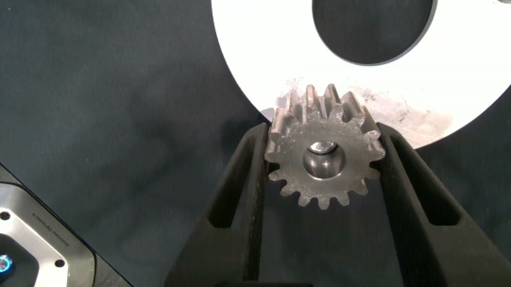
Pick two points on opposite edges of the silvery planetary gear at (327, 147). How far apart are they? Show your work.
Physical size ≈ 3.7 cm
Edge pixels: (269, 132), (374, 160)
Size in pixels = √((374 - 269)² + (160 - 132)²) = 109 px
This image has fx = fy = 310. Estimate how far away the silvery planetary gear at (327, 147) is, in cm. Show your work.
Distance from the camera = focal length × physical size / size in pixels = 310 × 3.7 / 109 = 10.5 cm
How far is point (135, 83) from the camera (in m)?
0.160
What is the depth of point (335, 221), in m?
0.177
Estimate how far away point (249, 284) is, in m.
0.061
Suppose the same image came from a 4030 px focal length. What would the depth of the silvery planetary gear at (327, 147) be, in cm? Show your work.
Distance from the camera = focal length × physical size / size in pixels = 4030 × 3.7 / 109 = 136.8 cm
